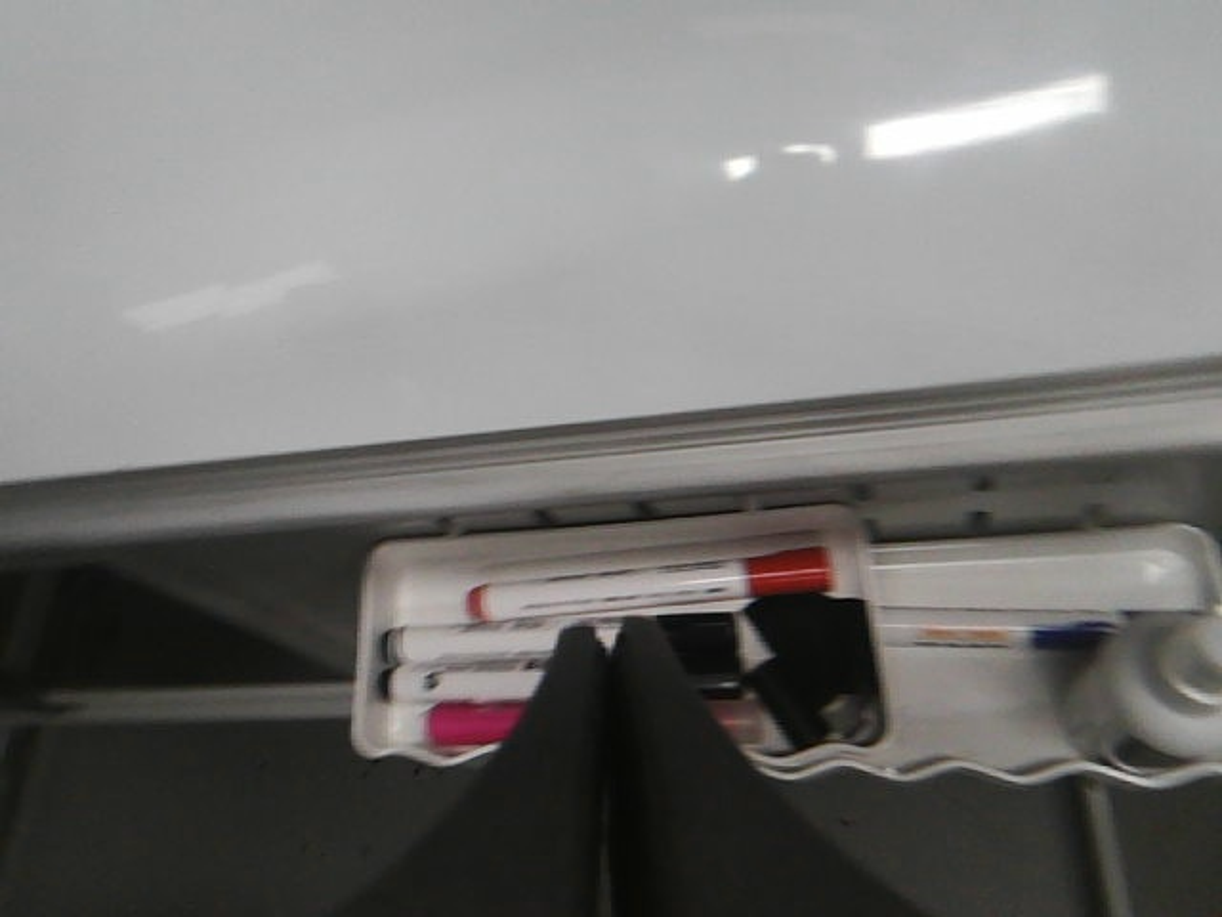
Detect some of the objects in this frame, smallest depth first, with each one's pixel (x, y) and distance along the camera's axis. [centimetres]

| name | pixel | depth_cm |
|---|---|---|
| white cylindrical container | [1154, 690] | 25.6 |
| pink marker | [804, 570] | 34.8 |
| blue pen | [990, 629] | 35.4 |
| red marker | [447, 725] | 35.7 |
| white plastic tray | [407, 583] | 38.8 |

